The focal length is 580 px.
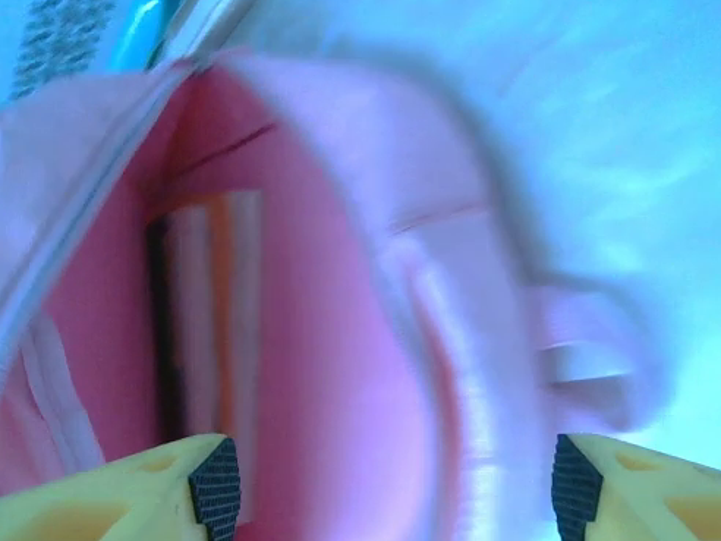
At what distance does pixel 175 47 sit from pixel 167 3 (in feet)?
0.136

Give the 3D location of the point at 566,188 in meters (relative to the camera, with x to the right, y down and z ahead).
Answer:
(0.080, -0.032, 0.218)

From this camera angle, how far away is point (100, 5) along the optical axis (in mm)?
581

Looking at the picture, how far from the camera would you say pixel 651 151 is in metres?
0.191

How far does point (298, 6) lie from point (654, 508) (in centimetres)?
37.3

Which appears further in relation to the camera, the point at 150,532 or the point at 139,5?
the point at 139,5

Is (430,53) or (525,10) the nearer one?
(525,10)

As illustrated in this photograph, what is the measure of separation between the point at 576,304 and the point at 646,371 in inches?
1.37

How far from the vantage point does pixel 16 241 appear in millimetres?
200

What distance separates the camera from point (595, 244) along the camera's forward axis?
8.26 inches

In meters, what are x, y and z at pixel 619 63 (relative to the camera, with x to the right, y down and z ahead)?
(0.093, -0.074, 0.198)

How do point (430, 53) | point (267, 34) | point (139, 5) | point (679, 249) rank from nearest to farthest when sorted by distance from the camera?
1. point (679, 249)
2. point (430, 53)
3. point (267, 34)
4. point (139, 5)

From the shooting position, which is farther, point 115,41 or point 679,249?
point 115,41

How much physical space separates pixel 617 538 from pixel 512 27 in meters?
0.217

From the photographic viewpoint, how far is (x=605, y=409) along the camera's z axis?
209 mm

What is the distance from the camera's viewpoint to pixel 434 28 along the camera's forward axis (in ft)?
0.893

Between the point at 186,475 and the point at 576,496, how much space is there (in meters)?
0.055

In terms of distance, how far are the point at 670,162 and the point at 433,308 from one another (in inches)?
3.70

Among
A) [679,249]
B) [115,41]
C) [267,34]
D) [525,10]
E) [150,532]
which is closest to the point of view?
[150,532]

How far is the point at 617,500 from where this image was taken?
0.226 feet

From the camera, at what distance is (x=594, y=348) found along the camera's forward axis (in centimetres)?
21.2

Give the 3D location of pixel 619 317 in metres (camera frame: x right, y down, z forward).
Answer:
(0.093, 0.017, 0.203)

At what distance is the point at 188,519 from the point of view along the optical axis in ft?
0.252
